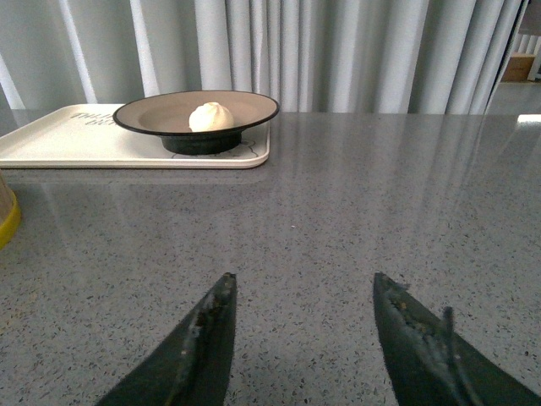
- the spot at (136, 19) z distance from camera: 22.5 inches
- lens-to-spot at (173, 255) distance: 10.7 inches
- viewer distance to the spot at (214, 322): 2.9 inches
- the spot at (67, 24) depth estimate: 23.2 inches
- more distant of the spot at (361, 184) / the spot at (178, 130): the spot at (178, 130)
